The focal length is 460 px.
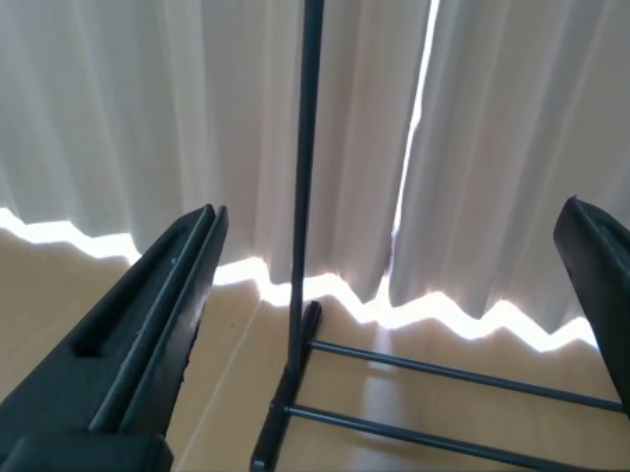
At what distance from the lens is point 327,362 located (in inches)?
36.40

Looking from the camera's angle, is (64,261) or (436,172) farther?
(64,261)

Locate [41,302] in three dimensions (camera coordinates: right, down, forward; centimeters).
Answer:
(-58.7, 14.3, 101.8)

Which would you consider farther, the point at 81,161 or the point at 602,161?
the point at 81,161

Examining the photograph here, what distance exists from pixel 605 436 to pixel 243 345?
2.370 ft

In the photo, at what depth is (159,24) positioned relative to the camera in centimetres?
85.4

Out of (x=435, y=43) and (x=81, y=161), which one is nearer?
(x=435, y=43)

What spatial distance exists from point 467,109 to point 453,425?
579 mm

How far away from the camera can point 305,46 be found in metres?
0.55

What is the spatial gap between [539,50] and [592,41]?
8.0 cm

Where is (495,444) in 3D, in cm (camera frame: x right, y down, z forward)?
(32.4, 37.8, 79.0)

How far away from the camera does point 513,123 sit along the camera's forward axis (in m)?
0.77

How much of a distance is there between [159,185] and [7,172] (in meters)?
0.40

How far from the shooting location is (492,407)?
84.8cm

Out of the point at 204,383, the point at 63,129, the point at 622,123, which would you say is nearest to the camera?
the point at 622,123

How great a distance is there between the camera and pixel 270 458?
74.0 centimetres

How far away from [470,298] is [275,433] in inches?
20.07

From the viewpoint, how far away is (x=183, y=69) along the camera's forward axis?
885 mm

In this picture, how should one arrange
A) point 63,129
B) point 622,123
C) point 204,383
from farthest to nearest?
1. point 63,129
2. point 204,383
3. point 622,123

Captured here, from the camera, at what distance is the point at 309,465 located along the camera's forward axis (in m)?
0.76

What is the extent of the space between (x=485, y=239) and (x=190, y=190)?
0.65 metres

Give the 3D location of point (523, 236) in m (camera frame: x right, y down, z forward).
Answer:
(0.424, 0.001, 0.894)

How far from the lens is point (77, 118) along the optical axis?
999 millimetres
